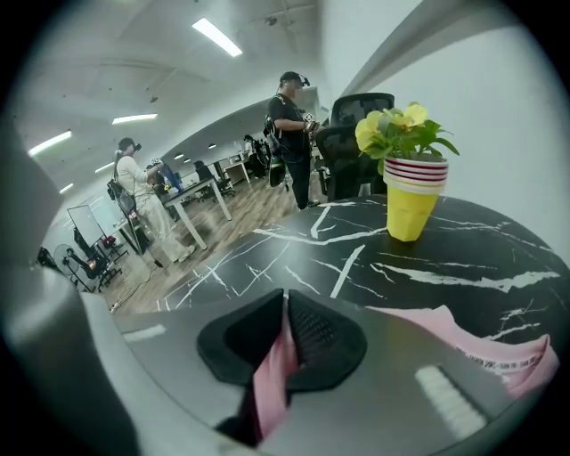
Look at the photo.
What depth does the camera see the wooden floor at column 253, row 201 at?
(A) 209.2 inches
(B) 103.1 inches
B
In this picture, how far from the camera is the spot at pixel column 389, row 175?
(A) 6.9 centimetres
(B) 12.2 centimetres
B
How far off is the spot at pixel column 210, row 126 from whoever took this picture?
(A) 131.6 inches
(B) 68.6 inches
A
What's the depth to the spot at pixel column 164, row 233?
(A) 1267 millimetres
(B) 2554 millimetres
A
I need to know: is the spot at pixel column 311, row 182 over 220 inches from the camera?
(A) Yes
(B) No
B
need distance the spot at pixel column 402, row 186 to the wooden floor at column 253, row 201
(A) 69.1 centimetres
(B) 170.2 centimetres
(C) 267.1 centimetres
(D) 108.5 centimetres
C
